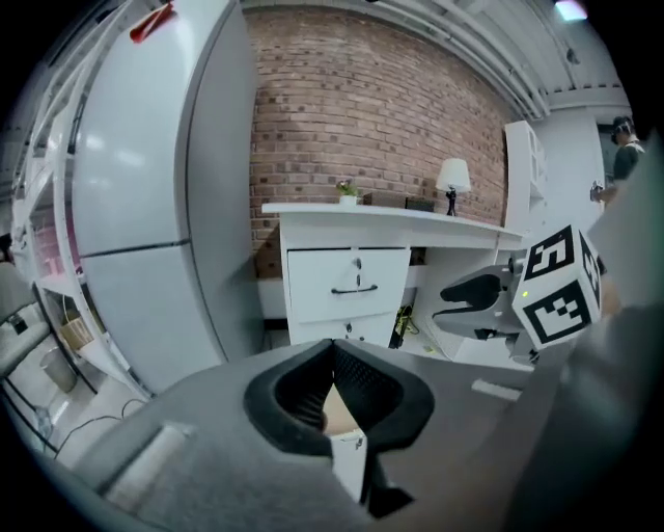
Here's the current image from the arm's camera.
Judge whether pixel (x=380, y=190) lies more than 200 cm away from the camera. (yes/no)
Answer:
No.
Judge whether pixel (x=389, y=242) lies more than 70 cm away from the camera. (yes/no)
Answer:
No.
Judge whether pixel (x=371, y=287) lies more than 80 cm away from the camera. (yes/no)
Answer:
No.
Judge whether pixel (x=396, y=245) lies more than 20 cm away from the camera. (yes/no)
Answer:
Yes.
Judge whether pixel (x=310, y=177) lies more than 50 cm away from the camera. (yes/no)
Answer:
Yes.
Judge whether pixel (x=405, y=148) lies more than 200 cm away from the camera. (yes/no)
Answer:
No.
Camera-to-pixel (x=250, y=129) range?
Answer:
I'd estimate 56.8 cm.
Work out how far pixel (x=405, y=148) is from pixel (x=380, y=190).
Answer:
I'd say 34.4 cm.
